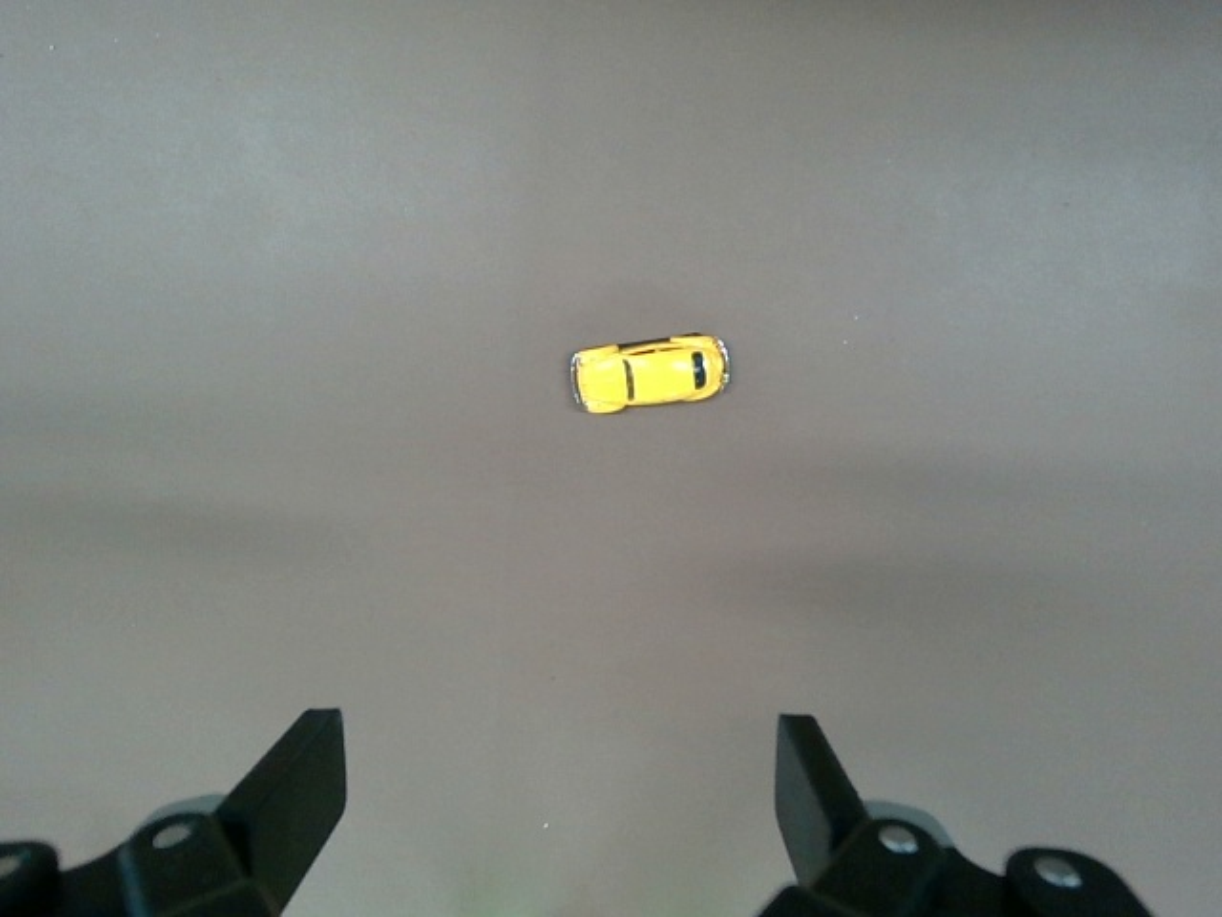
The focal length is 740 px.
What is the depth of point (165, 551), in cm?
58.8
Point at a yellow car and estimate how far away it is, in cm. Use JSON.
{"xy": [684, 367], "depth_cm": 51.6}
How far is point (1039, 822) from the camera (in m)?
0.631
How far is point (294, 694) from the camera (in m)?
0.616
